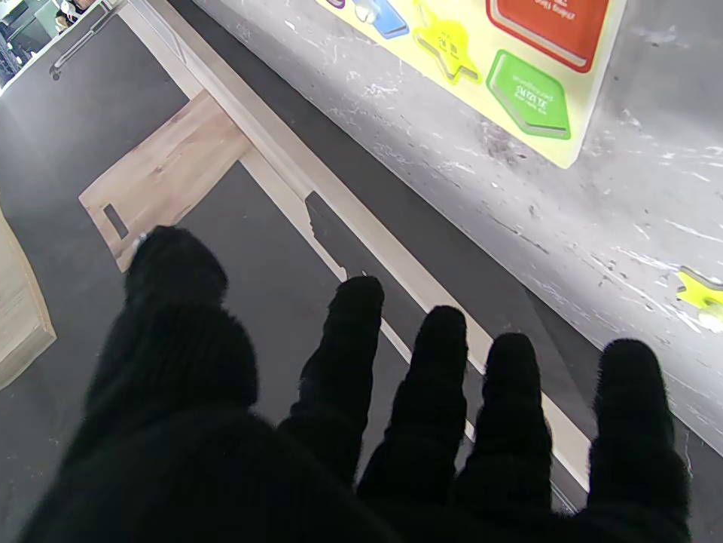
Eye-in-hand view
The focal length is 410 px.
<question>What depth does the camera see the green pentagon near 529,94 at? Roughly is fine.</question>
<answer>7 in</answer>
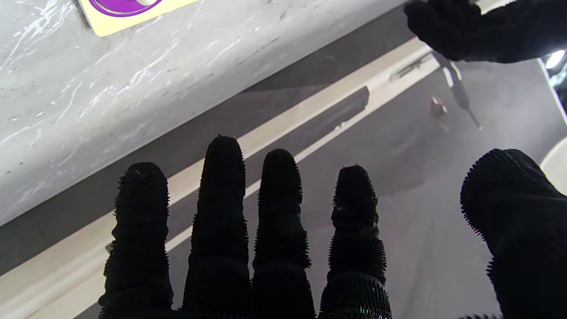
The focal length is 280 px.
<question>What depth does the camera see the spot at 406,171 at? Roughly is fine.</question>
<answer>27 in</answer>
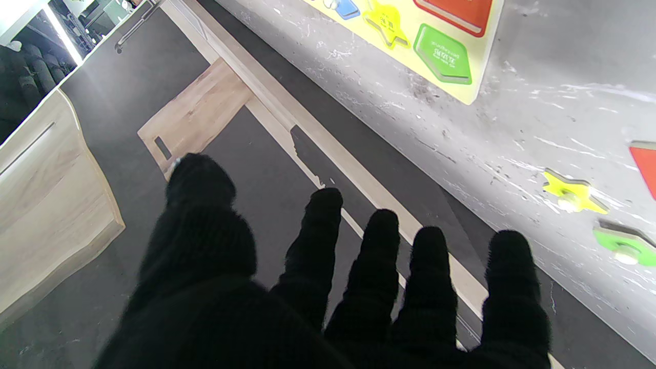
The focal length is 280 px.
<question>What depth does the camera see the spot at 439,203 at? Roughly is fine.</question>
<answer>18 in</answer>
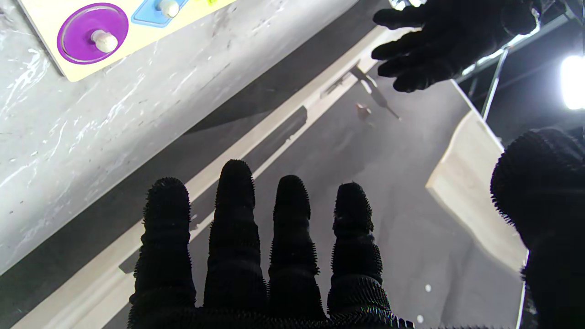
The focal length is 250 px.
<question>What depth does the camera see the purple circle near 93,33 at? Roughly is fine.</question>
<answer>6 in</answer>
